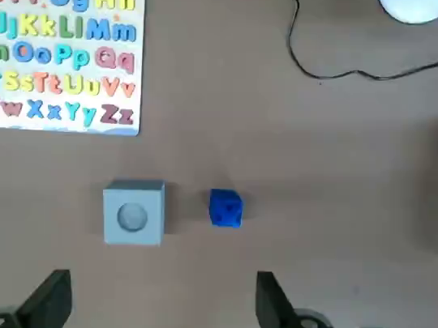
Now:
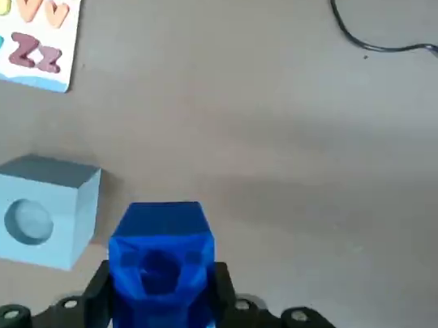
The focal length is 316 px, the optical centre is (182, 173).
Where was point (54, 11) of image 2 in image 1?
[127, 88]
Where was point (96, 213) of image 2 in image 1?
[164, 211]
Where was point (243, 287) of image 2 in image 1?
[270, 247]
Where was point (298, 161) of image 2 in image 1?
[290, 155]
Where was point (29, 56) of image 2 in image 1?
[113, 116]
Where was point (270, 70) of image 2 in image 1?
[262, 101]
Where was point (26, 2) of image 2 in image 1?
[109, 86]
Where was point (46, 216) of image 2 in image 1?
[140, 213]
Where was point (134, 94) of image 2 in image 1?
[180, 129]
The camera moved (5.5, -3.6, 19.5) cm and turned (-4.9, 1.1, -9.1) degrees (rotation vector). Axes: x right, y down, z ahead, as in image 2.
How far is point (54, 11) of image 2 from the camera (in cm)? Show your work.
Match in image 1: (127, 88)
Lens distortion: small
Corrected for the turn = (127, 88) rotated by (4.9, -1.1, 9.1) degrees = (136, 50)
Disparity in x = 136 - 54 = 82 px
Pixels from centre = 136 - 182 = -46 px
Depth = (focal length * move right - pixels from centre * move ahead) / disparity = (316 * 5.5 - (-46) * 19.5) / 82 = (1738 - (-897)) / 82 = 2635 / 82 = 32.1 cm
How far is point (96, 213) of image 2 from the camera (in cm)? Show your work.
Match in image 1: (164, 211)
Lens distortion: small
Corrected for the turn = (164, 211) rotated by (4.9, -1.1, 9.1) degrees = (154, 180)
Disparity in x = 154 - 96 = 58 px
Pixels from centre = 154 - 182 = -28 px
Depth = (focal length * move right - pixels from centre * move ahead) / disparity = (316 * 5.5 - (-28) * 19.5) / 58 = (1738 - (-546)) / 58 = 2284 / 58 = 39.4 cm
